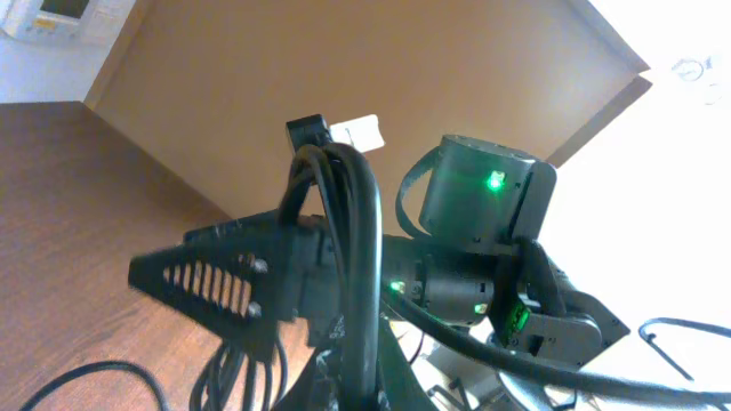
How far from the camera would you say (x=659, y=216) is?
5.575 feet

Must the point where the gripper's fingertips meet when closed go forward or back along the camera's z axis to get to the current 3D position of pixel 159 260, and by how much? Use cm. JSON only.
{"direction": "forward", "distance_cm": 8.7}

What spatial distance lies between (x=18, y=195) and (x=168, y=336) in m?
0.29

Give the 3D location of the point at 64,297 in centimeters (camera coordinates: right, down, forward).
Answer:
(-37.9, 11.4, 46.0)

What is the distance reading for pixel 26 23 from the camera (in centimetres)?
56.1

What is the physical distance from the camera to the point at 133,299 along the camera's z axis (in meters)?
0.52

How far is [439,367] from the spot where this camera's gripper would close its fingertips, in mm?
3005

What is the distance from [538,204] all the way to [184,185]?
79.9cm

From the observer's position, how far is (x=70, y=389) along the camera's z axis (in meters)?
0.39

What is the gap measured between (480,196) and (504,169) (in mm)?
21

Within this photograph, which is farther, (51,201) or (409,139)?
(409,139)

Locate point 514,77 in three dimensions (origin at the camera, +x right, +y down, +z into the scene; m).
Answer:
(0.289, -0.253, 0.721)

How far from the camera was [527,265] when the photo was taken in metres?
0.23

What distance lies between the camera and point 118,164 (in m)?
0.73

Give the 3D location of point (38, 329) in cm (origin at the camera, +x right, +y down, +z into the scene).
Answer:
(-36.9, 13.9, 41.2)

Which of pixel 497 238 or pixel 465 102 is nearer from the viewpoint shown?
pixel 497 238

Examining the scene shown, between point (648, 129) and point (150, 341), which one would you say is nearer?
point (150, 341)

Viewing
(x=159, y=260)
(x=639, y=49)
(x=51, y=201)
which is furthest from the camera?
(x=639, y=49)

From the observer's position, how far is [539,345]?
222 mm

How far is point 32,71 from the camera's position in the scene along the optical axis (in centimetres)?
64.0

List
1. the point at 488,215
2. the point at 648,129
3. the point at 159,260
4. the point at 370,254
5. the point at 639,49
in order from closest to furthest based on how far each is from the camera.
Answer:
the point at 370,254 → the point at 159,260 → the point at 488,215 → the point at 639,49 → the point at 648,129

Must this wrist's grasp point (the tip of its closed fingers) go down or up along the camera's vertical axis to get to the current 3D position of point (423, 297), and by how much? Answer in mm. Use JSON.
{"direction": "down", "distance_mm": 23}

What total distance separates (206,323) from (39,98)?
796 mm

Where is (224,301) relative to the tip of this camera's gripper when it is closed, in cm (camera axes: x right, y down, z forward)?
(-6.9, 1.3, 8.6)

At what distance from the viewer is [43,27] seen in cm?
59.1

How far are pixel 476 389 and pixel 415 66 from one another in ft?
9.00

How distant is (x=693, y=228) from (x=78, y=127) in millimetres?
2325
